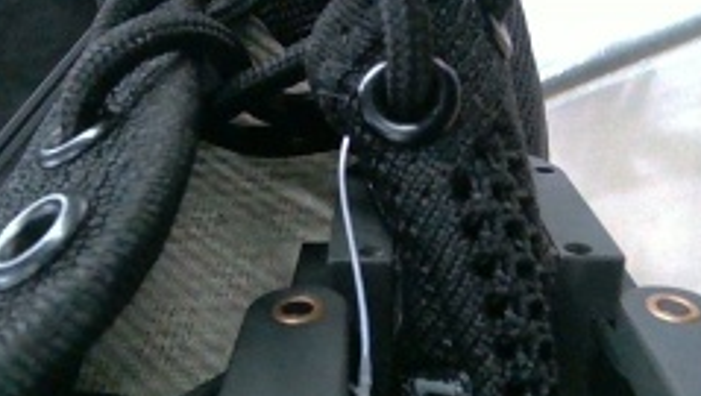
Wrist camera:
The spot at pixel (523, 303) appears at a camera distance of 71 mm.
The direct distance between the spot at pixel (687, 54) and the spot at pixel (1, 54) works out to 1138 mm.
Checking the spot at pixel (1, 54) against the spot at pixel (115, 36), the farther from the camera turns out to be the spot at pixel (1, 54).
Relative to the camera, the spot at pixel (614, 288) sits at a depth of 76 mm.
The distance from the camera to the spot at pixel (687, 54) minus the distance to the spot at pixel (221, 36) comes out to 351 mm.
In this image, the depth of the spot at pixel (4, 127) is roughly 1100 mm.
